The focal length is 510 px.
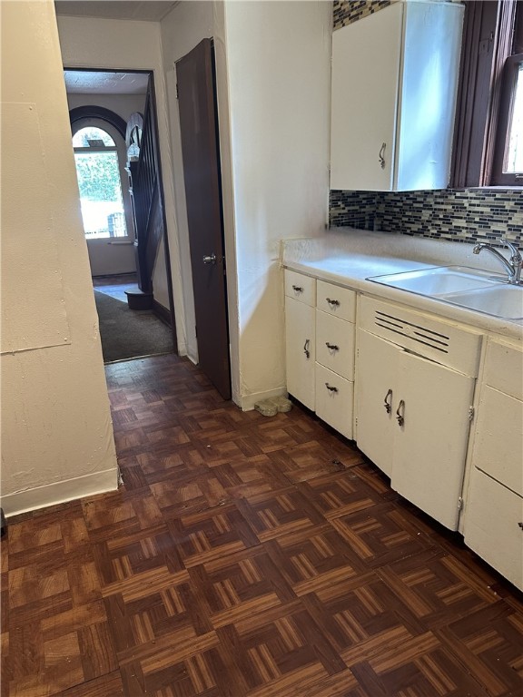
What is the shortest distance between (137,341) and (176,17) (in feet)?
7.68

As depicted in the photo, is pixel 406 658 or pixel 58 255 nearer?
pixel 406 658

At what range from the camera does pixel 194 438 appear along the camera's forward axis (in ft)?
8.90

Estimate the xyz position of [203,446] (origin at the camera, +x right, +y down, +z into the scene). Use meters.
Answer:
(-0.30, 0.50, 2.64)

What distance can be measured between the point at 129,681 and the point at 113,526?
2.32 ft

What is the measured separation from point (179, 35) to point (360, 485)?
2.70 m

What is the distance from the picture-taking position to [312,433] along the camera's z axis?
2.74m

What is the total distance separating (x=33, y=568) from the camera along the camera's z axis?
6.14 ft

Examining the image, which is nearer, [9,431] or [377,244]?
[9,431]

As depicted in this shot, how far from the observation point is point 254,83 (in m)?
2.55

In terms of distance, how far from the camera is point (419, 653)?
1.50 m

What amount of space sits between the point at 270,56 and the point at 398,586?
8.04 ft

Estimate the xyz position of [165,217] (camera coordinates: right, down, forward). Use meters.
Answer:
(-0.69, -0.94, 3.67)

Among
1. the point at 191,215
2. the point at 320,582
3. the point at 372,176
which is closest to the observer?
the point at 320,582

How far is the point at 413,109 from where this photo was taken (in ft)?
7.68

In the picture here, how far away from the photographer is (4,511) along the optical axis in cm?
216

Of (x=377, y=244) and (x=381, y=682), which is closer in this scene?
(x=381, y=682)

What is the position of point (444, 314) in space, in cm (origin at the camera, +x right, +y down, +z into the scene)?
(64, -12, 178)

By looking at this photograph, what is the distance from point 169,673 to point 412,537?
1.00 m

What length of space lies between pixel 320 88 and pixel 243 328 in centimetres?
135

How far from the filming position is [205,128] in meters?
2.70

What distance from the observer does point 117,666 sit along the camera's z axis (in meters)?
1.49

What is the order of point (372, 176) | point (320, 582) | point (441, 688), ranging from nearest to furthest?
point (441, 688)
point (320, 582)
point (372, 176)
